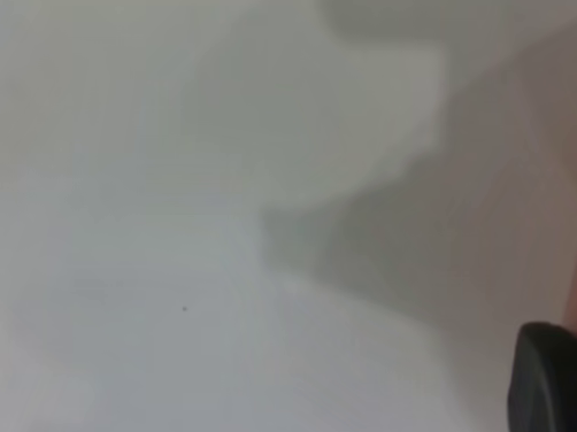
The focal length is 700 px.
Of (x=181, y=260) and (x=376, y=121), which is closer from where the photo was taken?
(x=376, y=121)

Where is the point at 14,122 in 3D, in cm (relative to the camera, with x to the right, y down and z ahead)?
(-9.5, -3.3, 24.9)

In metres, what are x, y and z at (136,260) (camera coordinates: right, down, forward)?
(-0.055, 0.016, 0.255)

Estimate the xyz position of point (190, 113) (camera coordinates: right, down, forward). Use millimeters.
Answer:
(-33, -34, 234)

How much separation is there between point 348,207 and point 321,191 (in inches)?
0.42

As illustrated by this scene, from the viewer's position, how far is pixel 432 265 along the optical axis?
0.758ft

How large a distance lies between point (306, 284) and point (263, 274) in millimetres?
15

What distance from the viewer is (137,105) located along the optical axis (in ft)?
0.78

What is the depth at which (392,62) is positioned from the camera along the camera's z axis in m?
0.21

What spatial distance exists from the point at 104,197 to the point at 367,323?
0.10 meters

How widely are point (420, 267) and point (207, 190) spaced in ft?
0.25

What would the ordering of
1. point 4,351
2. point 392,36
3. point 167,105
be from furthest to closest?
point 4,351, point 167,105, point 392,36

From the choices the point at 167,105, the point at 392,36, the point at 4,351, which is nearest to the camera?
the point at 392,36

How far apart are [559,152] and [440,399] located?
94 millimetres

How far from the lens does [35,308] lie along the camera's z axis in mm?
270

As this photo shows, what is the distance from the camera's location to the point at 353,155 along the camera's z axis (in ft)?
0.74

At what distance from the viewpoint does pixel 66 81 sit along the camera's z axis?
241 mm

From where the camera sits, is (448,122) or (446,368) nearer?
(448,122)

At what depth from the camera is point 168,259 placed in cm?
25.2

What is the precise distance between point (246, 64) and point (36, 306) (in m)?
0.12

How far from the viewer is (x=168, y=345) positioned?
26.2 centimetres

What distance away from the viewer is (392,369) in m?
0.24

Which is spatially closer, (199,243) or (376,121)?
(376,121)
